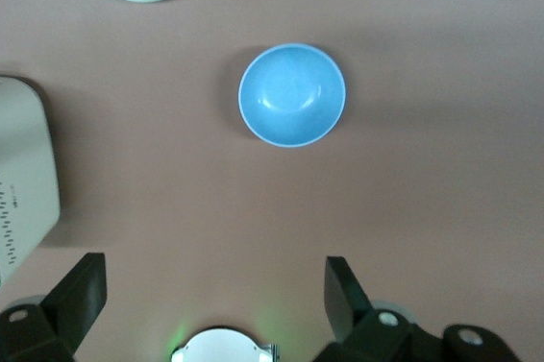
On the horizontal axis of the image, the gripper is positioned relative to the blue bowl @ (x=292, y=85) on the left.
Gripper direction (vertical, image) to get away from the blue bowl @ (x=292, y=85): down.
